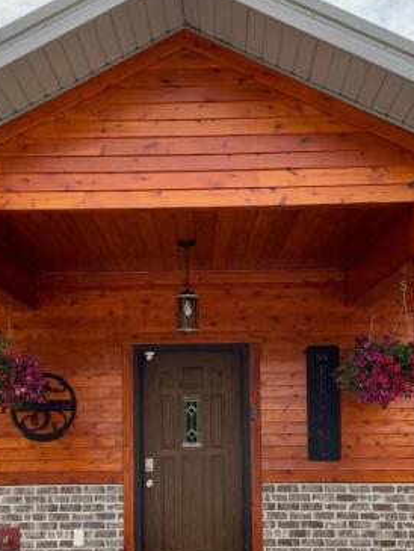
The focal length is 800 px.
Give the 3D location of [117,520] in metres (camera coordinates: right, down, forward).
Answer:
(-0.71, 1.94, 6.15)

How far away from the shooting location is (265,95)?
4203 mm

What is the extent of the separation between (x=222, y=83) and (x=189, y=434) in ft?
10.2

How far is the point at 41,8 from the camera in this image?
148 inches

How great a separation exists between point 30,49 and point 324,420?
369cm

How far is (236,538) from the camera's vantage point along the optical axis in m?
6.21

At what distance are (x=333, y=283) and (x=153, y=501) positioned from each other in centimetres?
228

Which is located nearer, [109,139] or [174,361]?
[109,139]

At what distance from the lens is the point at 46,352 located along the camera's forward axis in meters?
6.37

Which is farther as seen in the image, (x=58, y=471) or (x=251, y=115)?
(x=58, y=471)

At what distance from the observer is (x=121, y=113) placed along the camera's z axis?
165 inches

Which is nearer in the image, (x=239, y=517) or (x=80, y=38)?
(x=80, y=38)

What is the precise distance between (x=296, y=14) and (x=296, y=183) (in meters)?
0.78

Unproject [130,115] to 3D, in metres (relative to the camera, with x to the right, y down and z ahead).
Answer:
(-0.39, -0.81, 4.17)

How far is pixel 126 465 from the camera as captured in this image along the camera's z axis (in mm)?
6233

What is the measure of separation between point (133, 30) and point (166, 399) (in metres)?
3.23

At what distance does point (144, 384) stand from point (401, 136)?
319 cm

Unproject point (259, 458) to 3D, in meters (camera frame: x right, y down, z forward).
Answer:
(0.42, 1.45, 6.22)

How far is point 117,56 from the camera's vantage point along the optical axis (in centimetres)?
414

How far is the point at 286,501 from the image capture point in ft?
20.3

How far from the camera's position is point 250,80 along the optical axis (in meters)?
4.22
